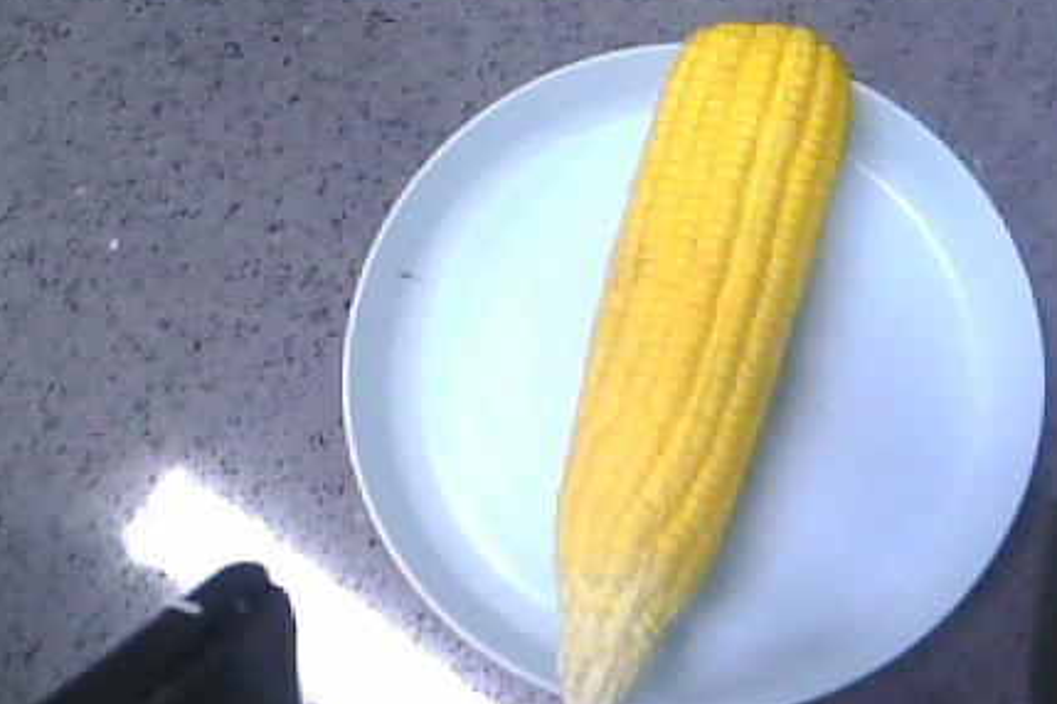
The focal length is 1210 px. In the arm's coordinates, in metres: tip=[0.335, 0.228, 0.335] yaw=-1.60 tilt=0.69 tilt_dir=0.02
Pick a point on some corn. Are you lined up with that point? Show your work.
Corn: pixel (696, 365)
Where the gripper would land if it went straight down: (714, 696)
Offset right in the image ≈ -0.002 m
Offset up in the image ≈ 0.075 m
Image right, in the arm's axes = (cos(yaw), sin(yaw)) = (cos(-1.60), sin(-1.60)) = (-0.029, -1.000)
Image up, in the arm's axes = (-sin(yaw), cos(yaw)) = (1.000, -0.029)
Move = offset right · image right + offset up · image up = -0.002 · (-0.029, -1.000) + 0.075 · (1.000, -0.029) = (0.075, 0.000) m
Goal = tip + move = (0.335, 0.228) + (0.075, 0.000) = (0.410, 0.228) m
Distance to move = √(0.075² + 0.000²) = 0.075 m
Lined up (within 0.02 m)? 0.075 ≥ 0.02, so no
